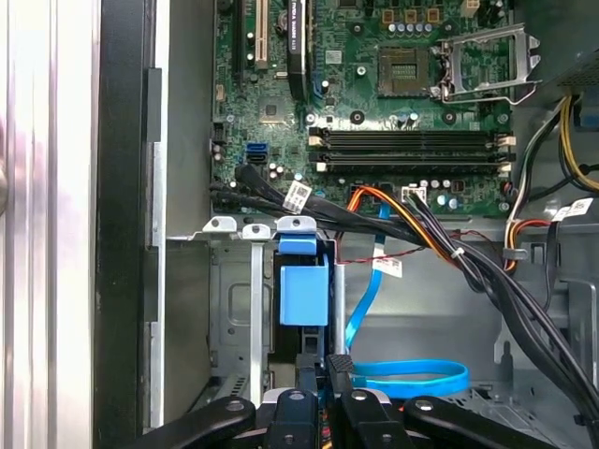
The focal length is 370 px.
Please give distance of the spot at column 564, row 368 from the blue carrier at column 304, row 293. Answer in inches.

5.7 inches.

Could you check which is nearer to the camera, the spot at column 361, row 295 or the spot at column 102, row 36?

The spot at column 102, row 36.

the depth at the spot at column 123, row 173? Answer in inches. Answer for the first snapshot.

5.9 inches.

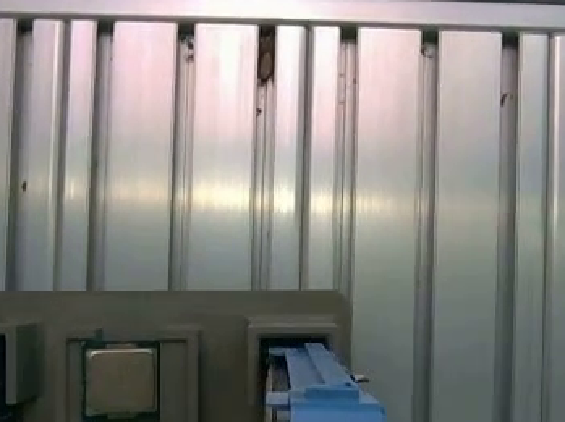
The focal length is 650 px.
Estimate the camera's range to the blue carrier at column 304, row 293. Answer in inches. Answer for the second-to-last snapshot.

6.4 inches.

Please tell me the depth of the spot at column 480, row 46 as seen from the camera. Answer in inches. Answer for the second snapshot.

12.8 inches.

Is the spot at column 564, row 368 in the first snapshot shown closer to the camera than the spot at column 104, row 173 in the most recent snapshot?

Yes.

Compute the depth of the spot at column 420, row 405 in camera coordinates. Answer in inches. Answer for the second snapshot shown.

12.0 inches.

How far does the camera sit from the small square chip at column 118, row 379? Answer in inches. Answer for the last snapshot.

11.3 inches.

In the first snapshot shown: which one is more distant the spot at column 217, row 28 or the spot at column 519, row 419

The spot at column 217, row 28.

